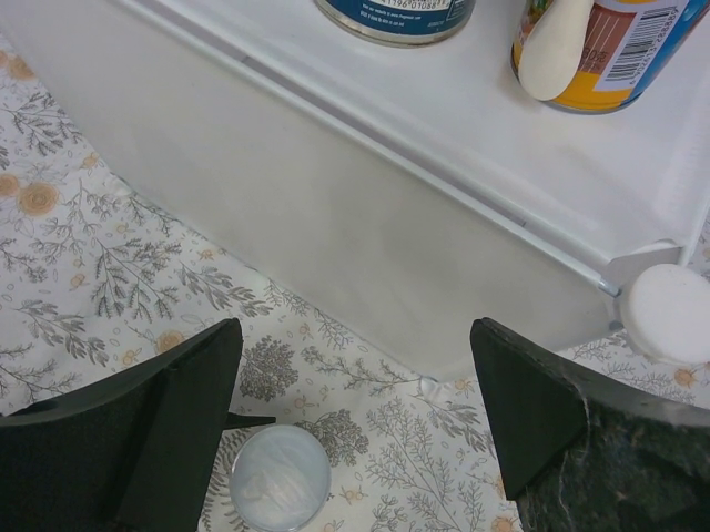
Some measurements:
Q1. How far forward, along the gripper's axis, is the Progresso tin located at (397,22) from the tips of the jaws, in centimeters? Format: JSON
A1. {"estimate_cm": 11.9}

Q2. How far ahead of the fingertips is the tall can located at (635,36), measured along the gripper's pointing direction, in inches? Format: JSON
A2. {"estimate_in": 3.4}

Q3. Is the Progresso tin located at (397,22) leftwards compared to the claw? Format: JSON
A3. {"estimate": false}

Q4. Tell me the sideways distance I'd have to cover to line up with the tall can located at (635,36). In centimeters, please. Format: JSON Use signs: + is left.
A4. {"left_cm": -10.2}

